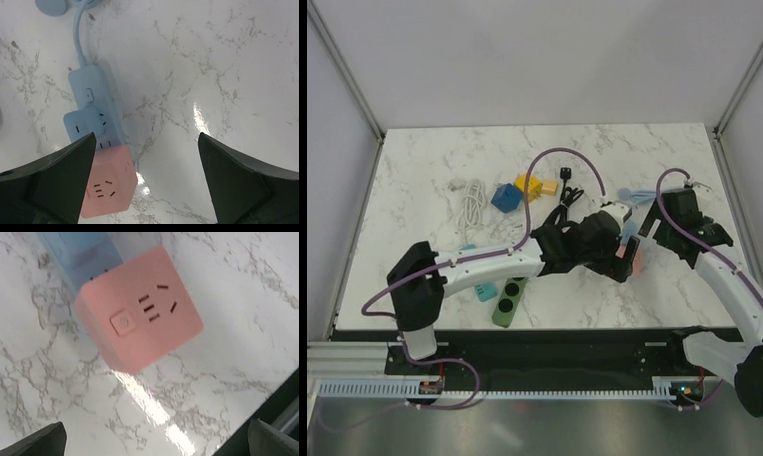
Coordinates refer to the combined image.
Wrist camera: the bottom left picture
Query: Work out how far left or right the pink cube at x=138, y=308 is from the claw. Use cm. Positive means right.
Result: -1.0
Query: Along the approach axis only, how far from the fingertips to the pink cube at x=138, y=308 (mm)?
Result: 78
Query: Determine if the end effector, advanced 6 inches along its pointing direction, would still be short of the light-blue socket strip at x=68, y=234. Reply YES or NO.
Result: NO
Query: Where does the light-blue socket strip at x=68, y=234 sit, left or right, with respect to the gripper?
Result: left
